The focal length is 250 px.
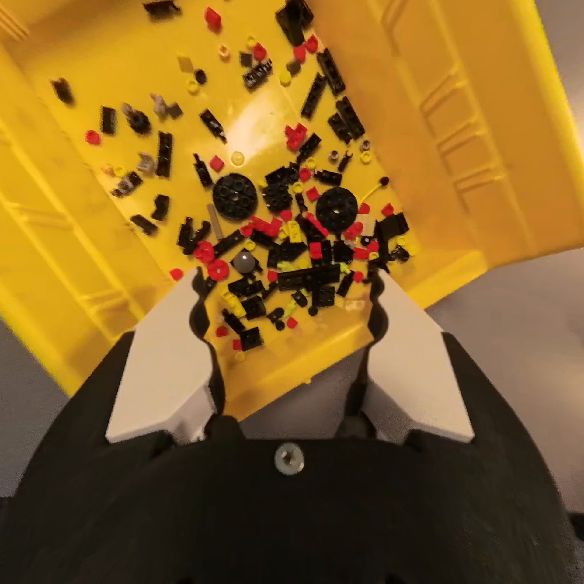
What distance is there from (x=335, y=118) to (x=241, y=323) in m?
0.164

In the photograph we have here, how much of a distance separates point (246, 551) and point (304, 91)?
0.227m

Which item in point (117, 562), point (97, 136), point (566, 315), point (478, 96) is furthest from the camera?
point (566, 315)

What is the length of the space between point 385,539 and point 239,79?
23.2cm

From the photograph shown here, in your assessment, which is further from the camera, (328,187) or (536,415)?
(536,415)

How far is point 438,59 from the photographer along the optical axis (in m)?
0.115

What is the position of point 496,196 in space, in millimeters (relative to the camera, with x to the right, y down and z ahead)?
(105, -49, 125)

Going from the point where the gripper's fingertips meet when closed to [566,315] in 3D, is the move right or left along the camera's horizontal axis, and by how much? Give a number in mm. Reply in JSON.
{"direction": "right", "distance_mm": 246}

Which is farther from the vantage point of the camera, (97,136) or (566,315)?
(566,315)

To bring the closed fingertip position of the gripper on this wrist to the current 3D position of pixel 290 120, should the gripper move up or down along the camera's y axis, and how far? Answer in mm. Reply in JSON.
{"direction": "up", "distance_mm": 107}

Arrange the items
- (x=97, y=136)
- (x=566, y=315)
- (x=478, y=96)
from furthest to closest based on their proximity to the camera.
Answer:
(x=566, y=315) → (x=97, y=136) → (x=478, y=96)

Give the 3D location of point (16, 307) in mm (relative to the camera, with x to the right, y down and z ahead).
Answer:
(-100, 6, 89)

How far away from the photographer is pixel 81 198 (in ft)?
0.477

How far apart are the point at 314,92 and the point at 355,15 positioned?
1.63 inches

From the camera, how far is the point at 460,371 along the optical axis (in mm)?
73

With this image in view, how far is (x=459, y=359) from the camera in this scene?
7.7cm

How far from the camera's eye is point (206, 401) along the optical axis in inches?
2.66

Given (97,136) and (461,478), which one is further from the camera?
(97,136)

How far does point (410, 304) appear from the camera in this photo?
10.1cm

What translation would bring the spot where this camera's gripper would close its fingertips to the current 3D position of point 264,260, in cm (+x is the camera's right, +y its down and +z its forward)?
(-2.1, -0.9, 3.7)

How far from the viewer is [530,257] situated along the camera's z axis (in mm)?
127

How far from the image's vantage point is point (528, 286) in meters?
0.212

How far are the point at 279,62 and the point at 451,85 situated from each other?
117 millimetres

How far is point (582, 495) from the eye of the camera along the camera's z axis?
25.0 centimetres

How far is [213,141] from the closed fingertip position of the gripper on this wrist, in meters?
0.109

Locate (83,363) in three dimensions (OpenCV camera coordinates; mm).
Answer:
(-85, 29, 100)

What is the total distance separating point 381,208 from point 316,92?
9.2 cm
